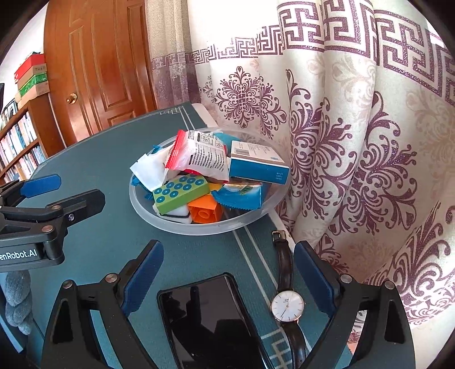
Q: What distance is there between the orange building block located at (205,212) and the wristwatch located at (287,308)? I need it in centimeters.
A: They're about 12.8 cm apart.
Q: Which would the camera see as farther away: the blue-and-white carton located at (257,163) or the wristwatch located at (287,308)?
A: The blue-and-white carton is deeper.
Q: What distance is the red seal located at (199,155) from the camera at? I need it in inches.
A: Its depth is about 6.7 in.
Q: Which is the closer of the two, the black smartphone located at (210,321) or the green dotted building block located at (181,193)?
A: The black smartphone is closest.
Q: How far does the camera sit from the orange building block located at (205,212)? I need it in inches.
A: It's 7.3 in away.
